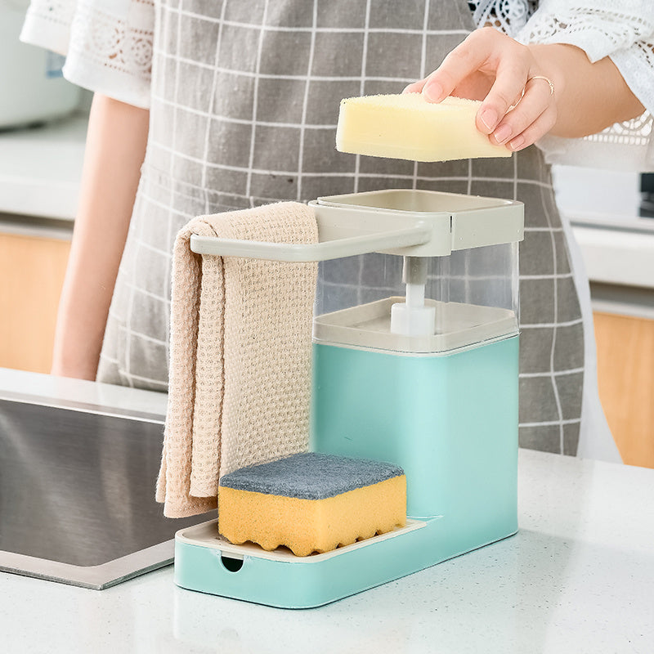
What's the end-to-end length of the green plastic body at (413, 436)? Roughly is fine. Use a full sentence.
The real-world length of the green plastic body at (413, 436) comes to approximately 20 centimetres.
Tell me how long the yellow sponge at (311, 503) is, end to end. Roughly is fine. Use a full sentence.
The length of the yellow sponge at (311, 503) is about 10 centimetres.
